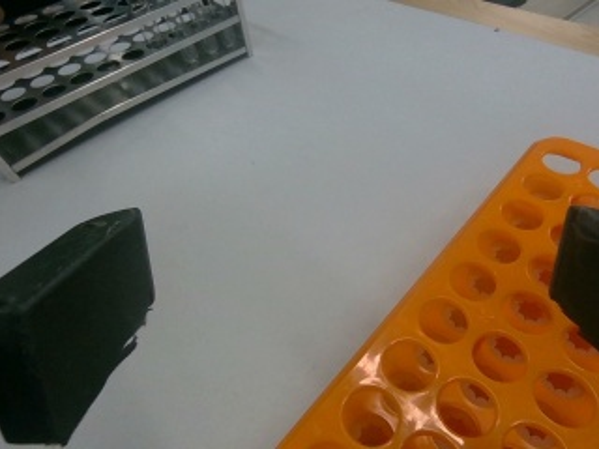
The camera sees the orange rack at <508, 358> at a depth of 142 millimeters.
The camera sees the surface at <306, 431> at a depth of 133 millimeters.
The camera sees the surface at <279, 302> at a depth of 222 millimeters.
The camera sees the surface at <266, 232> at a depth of 256 millimeters.
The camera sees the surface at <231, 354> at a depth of 206 millimeters.
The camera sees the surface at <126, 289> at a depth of 75 millimeters.
